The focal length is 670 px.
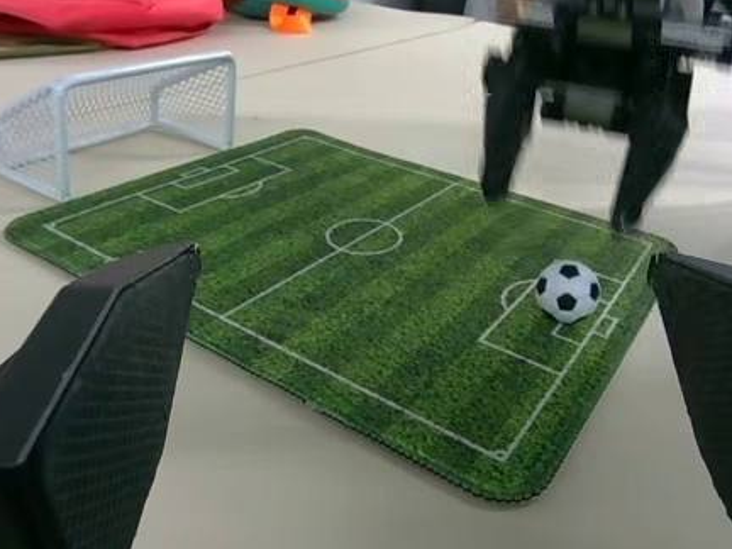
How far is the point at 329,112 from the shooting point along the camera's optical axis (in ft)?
1.497

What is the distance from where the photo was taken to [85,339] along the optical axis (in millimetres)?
68

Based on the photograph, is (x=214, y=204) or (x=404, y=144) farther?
(x=404, y=144)

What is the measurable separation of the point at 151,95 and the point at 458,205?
0.651ft

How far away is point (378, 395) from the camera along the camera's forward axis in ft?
0.645

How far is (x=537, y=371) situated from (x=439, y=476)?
0.184 ft

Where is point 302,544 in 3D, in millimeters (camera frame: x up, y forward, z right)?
(-60, 152, -14)

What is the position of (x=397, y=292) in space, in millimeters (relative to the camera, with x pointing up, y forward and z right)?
(-6, 248, 12)

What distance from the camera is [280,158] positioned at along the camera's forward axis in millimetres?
366

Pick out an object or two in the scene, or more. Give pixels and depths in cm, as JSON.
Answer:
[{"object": "goal", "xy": [114, 116], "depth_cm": 38.5}, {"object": "soccer ball", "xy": [570, 290], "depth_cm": 23.2}]

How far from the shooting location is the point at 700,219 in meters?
0.341

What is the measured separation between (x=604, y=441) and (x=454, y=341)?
0.185ft

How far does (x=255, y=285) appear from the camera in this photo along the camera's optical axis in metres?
0.245

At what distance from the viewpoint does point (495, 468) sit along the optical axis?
174mm

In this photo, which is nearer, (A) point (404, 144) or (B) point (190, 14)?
(A) point (404, 144)

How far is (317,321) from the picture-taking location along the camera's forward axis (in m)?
0.228

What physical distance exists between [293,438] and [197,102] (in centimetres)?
27.6

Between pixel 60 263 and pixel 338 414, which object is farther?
pixel 60 263
